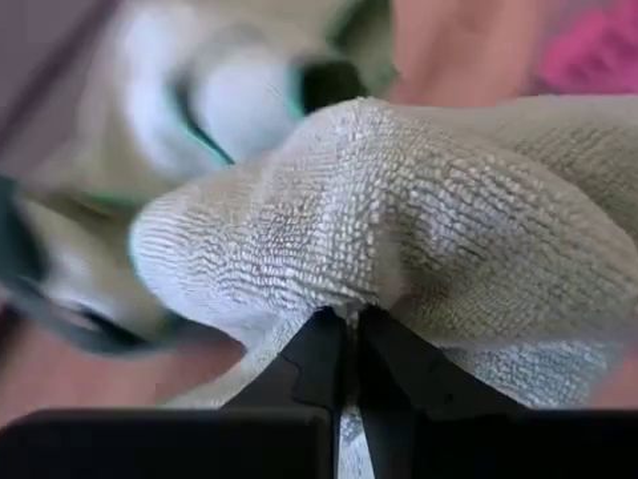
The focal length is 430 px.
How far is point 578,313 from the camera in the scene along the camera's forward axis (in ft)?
0.32

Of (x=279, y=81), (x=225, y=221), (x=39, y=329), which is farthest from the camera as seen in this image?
(x=39, y=329)

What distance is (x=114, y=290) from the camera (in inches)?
10.13

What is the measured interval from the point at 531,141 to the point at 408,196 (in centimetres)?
4.0

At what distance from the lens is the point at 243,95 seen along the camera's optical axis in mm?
194

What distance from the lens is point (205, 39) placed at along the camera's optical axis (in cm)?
21.3

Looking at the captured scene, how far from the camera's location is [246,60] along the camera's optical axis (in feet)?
0.63

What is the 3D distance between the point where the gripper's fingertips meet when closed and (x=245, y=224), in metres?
0.04

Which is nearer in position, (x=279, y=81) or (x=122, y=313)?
(x=279, y=81)

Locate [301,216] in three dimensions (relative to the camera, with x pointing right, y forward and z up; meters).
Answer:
(-0.004, 0.104, 0.006)

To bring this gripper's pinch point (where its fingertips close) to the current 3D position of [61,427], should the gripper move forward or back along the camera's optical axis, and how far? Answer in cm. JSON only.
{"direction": "back", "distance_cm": 7.5}

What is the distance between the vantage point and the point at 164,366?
1.072 ft

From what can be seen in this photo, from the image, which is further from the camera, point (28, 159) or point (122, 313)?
point (28, 159)

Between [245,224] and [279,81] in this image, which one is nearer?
[245,224]

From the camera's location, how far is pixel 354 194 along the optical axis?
0.324 ft

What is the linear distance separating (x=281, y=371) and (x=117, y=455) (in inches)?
1.36

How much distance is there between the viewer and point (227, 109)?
20.4 centimetres

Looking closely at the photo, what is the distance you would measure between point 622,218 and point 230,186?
0.334ft

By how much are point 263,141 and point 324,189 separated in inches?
4.16

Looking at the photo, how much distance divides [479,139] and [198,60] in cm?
15.9

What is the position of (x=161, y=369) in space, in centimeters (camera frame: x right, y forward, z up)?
(-12.1, 32.6, -10.0)

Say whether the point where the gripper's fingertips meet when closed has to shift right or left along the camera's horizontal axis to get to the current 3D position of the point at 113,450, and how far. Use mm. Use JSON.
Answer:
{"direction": "left", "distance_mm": 24}

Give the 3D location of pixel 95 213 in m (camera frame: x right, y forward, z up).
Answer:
(-0.159, 0.300, 0.018)

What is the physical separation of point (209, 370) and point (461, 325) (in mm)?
261

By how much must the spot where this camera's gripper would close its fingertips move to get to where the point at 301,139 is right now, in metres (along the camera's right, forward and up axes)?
(-0.012, 0.010, 0.048)

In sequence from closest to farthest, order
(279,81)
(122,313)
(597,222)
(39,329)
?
(597,222) < (279,81) < (122,313) < (39,329)

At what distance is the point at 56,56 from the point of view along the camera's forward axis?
61.63 inches
